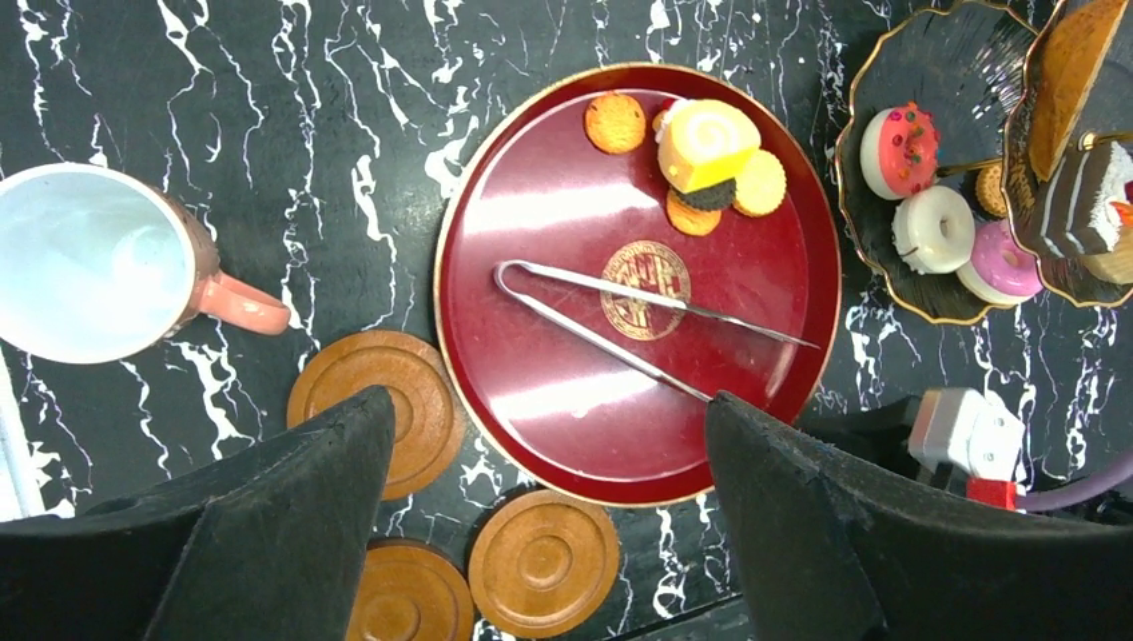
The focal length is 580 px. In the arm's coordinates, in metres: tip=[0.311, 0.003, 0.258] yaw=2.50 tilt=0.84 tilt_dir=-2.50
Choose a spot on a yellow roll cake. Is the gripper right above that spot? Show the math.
Yellow roll cake: pixel (707, 142)
Spot straight below the gripper: (444, 327)
Error right in the picture: about 0.164 m
Error up in the picture: about 0.118 m
Picture right, in the arm's axes = (cos(yaw), sin(yaw)) = (cos(2.50), sin(2.50)) = (-0.801, 0.598)
Picture up, in the arm's axes = (-sin(yaw), cos(yaw)) = (-0.598, -0.801)
Move = error right * picture right + error up * picture up = 0.164 * (-0.801, 0.598) + 0.118 * (-0.598, -0.801) = (-0.202, 0.004) m
Target = tip + move = (0.311, 0.003) + (-0.202, 0.004) = (0.109, 0.007) m
Length of the move = sqrt((-0.202)^2 + 0.004^2) = 0.202 m
Lined up (within 0.02 m)? 0.202 >= 0.02, so no
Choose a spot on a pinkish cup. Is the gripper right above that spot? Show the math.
Pinkish cup: pixel (95, 262)
Spot straight below the gripper: (444, 327)
Error right in the picture: about -0.180 m
Error up in the picture: about 0.039 m
Picture right, in the arm's axes = (cos(yaw), sin(yaw)) = (cos(2.50), sin(2.50)) = (-0.801, 0.598)
Picture up, in the arm's axes = (-sin(yaw), cos(yaw)) = (-0.598, -0.801)
Move = error right * picture right + error up * picture up = -0.180 * (-0.801, 0.598) + 0.039 * (-0.598, -0.801) = (0.121, -0.139) m
Target = tip + move = (0.311, 0.003) + (0.121, -0.139) = (0.432, -0.136) m
Length of the move = sqrt(0.121^2 + (-0.139)^2) = 0.184 m
Lined up (within 0.02 m)? 0.184 >= 0.02, so no
